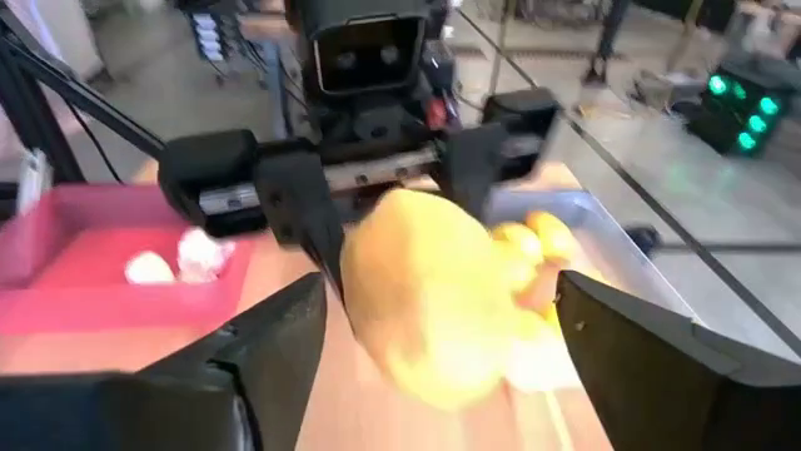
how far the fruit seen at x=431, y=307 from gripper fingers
~0.6 cm
